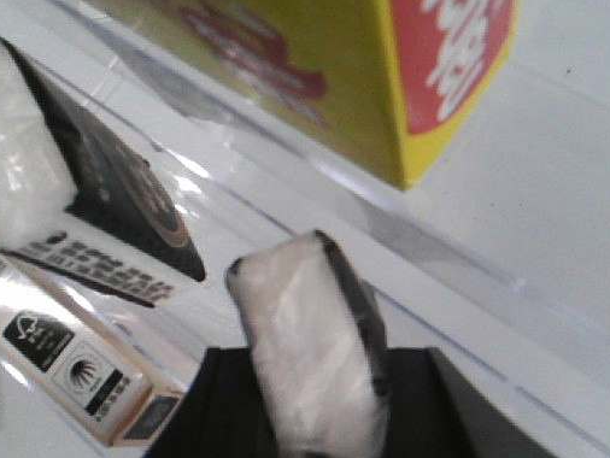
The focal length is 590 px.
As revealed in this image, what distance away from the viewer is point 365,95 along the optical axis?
11.1 centimetres

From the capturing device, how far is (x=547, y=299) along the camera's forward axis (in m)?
0.252

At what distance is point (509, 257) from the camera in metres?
0.260

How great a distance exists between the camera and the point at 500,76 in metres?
0.289

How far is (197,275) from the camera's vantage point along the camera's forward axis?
192 mm

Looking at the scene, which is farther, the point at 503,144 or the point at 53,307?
the point at 503,144

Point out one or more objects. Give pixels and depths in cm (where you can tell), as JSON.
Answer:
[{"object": "tissue", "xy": [314, 370], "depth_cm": 9.5}, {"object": "clear shelf", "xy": [533, 309]}]

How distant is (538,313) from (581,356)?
0.076ft

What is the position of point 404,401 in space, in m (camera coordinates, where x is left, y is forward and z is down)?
(-0.016, 0.095, 0.028)

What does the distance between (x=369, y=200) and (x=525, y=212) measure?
0.229 ft

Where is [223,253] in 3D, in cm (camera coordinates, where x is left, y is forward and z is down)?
(3.8, 27.9, 1.2)

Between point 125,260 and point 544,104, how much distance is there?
0.695ft

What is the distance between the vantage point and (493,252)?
0.860ft

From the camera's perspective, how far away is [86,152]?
13.9cm

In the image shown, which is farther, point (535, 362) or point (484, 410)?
point (535, 362)

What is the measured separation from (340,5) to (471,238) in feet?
0.637

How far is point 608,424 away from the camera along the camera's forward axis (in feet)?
0.762

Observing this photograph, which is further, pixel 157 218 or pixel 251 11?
pixel 157 218
